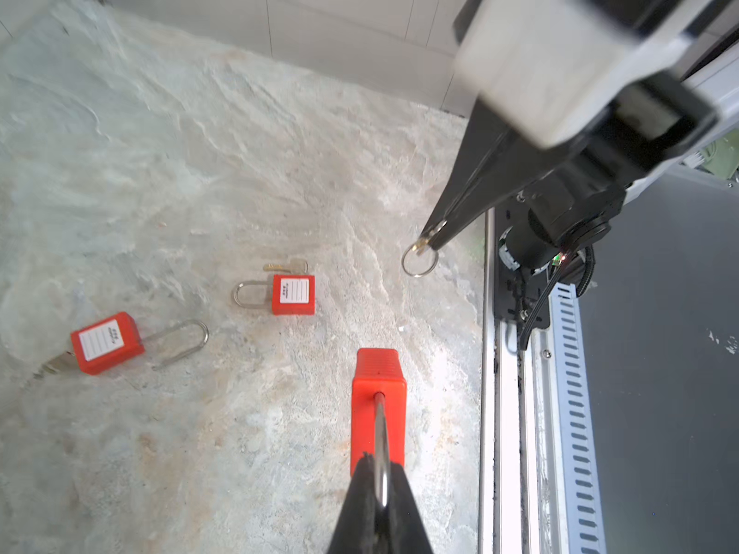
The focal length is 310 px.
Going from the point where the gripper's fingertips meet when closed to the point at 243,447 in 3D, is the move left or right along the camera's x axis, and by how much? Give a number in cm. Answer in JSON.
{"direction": "left", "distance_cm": 11.9}

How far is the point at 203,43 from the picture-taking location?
0.527 metres

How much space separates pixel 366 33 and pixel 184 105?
12.48 inches

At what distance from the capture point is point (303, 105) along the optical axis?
503mm

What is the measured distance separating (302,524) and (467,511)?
0.158 m

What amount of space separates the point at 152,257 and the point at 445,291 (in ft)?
1.141

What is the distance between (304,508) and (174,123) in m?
0.482

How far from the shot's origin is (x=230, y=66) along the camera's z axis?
51.4 cm

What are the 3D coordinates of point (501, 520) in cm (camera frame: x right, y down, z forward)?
(13.1, 22.5, 29.1)

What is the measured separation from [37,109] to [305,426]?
0.518 metres

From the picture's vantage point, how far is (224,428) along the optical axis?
291mm

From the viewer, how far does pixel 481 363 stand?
1.193ft

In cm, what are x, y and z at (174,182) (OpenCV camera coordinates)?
(-24.8, -11.2, 40.3)

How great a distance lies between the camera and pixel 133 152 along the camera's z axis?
16.25 inches

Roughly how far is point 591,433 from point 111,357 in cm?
50.4

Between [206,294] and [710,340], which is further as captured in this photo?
[710,340]

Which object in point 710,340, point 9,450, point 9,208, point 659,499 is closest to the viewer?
point 9,450

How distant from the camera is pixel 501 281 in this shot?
40.3cm

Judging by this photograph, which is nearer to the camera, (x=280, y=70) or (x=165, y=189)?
(x=165, y=189)

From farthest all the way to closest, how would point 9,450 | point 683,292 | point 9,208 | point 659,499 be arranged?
point 683,292 → point 9,208 → point 659,499 → point 9,450

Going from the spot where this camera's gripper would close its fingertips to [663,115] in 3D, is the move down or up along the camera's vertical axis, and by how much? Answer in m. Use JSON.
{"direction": "up", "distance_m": 0.109}

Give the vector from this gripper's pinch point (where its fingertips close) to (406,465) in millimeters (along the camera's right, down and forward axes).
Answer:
(37, 121, 210)

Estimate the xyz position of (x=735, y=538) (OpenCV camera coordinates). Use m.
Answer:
(0.395, 0.261, 0.315)

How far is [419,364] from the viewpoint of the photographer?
13.73 inches

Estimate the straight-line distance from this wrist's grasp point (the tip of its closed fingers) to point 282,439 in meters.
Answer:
0.238

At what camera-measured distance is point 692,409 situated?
0.375 metres

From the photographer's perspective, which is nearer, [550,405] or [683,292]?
[550,405]
